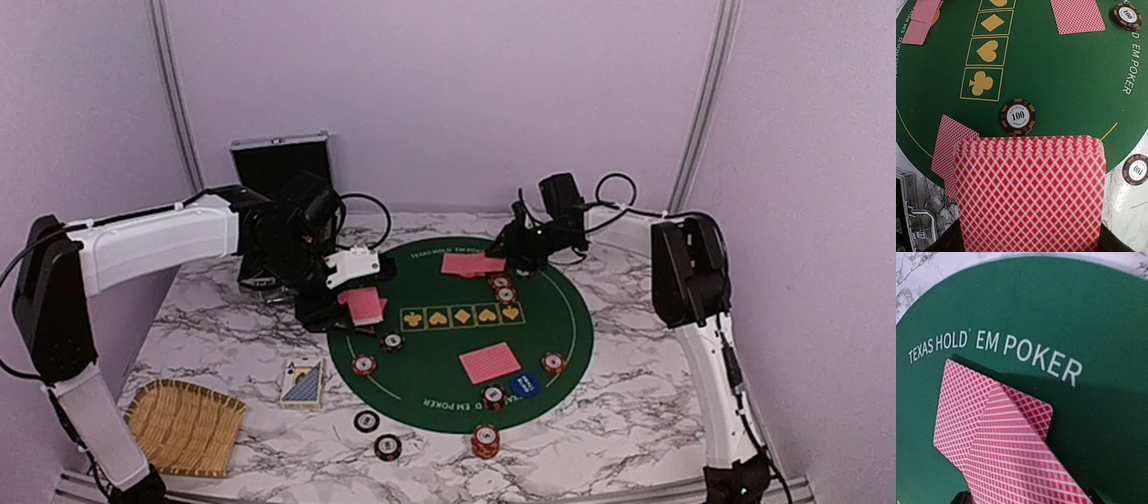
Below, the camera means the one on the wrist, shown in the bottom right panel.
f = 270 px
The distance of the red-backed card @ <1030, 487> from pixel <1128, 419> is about 4.6 cm.
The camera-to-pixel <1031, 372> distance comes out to 12.8 cm.
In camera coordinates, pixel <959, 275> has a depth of 17.3 cm.
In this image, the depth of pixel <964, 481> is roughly 16.2 cm.
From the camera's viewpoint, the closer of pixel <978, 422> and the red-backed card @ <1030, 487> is the red-backed card @ <1030, 487>.
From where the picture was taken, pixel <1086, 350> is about 10.9 cm away.
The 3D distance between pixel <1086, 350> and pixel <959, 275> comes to 11.2 cm.
